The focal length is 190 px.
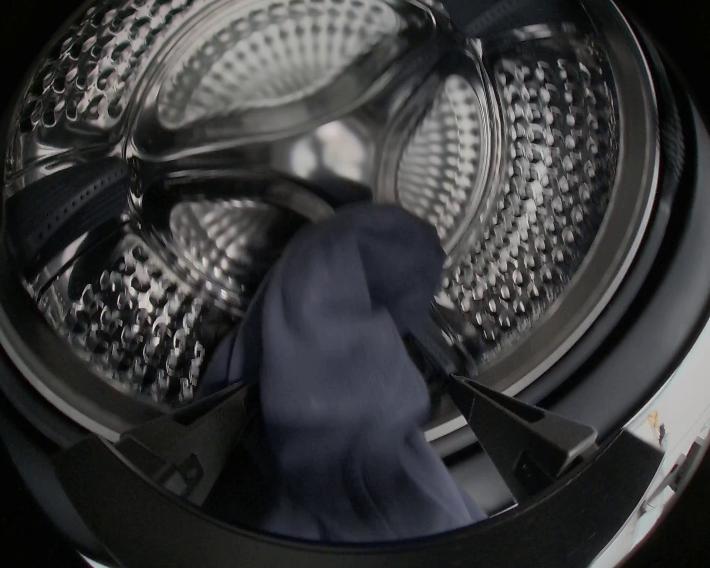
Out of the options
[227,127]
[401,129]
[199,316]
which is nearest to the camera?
[227,127]

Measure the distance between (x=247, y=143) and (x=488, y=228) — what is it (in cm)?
33.4

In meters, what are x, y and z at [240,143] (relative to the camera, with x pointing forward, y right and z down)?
(0.139, -0.108, -0.132)

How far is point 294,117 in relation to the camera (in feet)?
0.439

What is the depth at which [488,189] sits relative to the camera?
0.809 feet

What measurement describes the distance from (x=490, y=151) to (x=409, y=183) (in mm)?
164

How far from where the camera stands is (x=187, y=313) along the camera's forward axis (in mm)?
193

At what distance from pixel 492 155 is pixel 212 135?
36.6 cm

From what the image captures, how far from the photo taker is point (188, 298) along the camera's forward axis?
0.203m

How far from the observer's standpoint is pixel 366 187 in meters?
0.191

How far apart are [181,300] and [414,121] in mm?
346

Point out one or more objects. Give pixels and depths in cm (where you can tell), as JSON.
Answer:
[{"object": "steel drum", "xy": [517, 184], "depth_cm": 20.6}, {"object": "garment", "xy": [340, 354]}]

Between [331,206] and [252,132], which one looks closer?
[252,132]

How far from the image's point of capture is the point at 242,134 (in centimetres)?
13.5

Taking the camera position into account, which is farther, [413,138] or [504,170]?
[504,170]

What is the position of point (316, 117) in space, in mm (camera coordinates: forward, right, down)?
(137, -34, -149)

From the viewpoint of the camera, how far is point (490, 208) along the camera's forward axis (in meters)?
0.251

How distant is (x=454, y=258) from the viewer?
0.295m
